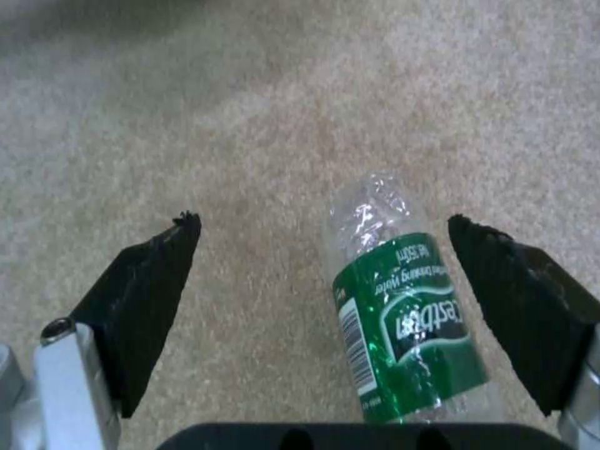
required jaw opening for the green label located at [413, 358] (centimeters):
5.2
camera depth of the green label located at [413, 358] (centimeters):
12.5
